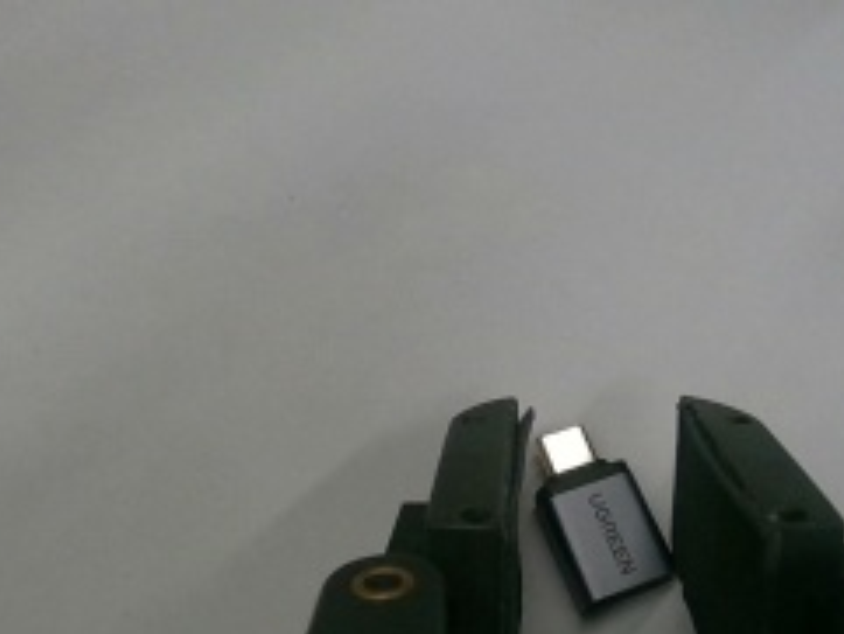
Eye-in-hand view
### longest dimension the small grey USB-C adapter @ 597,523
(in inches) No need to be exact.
1

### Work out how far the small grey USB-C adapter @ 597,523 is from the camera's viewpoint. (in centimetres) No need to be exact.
11

